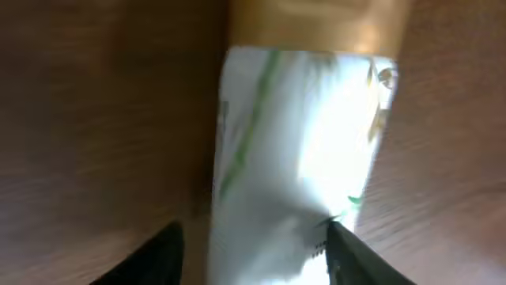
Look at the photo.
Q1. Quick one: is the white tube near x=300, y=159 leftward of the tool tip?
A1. no

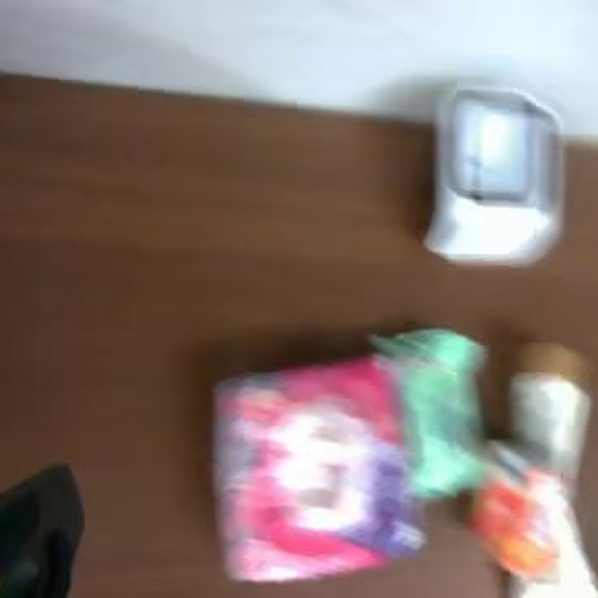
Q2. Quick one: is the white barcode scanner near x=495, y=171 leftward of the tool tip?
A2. no

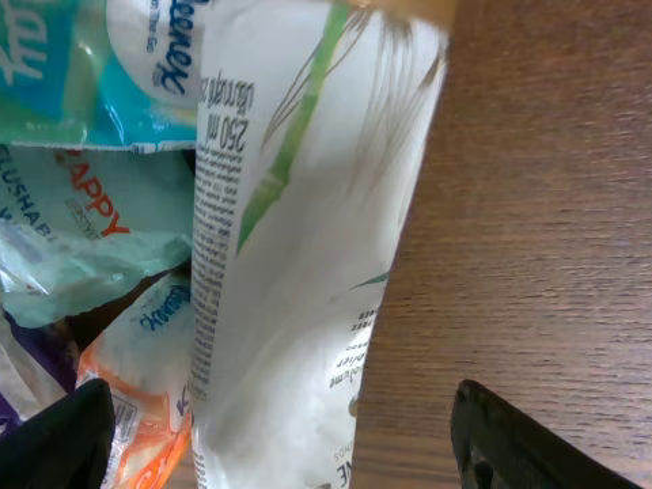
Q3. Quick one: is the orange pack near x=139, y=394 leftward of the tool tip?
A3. yes

